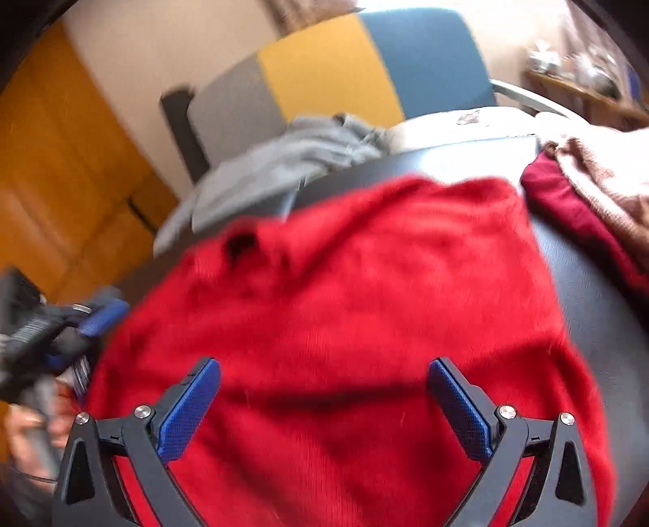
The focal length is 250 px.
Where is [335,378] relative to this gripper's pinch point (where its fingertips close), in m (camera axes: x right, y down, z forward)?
(0.005, 0.017, 0.002)

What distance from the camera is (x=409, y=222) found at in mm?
182

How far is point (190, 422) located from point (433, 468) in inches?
4.37

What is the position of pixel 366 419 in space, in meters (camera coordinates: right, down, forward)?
(0.022, 0.073, 0.117)

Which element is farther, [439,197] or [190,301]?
[190,301]

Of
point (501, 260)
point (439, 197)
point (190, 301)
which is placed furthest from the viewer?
point (190, 301)

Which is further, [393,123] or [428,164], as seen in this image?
[393,123]

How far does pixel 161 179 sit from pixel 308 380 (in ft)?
4.91

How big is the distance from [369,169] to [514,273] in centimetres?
25.0

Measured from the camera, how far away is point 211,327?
19.9 centimetres

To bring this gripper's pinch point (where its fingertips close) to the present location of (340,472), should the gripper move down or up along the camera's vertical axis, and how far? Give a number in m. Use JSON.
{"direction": "down", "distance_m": 0.061}

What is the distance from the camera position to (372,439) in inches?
4.28

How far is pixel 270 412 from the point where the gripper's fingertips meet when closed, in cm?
5.7

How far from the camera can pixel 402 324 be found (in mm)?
135

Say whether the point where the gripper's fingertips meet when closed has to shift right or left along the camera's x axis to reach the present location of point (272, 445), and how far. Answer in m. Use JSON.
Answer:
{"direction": "left", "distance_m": 0.031}

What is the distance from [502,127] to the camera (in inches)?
15.86

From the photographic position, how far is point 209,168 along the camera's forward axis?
0.90 m

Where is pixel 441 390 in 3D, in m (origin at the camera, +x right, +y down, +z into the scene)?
(0.051, 0.047, 0.093)

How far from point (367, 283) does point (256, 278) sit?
0.10 m

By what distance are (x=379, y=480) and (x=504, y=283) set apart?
0.13 metres

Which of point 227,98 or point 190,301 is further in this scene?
point 227,98

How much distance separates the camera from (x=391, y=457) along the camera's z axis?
0.10 m

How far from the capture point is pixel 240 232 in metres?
0.23

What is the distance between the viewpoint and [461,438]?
70 millimetres

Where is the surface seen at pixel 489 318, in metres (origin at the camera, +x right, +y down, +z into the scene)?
(0.090, 0.020, 0.113)

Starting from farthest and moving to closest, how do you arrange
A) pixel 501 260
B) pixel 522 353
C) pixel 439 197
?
pixel 439 197 > pixel 501 260 > pixel 522 353

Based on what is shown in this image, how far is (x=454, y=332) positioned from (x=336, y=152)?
23.24 inches
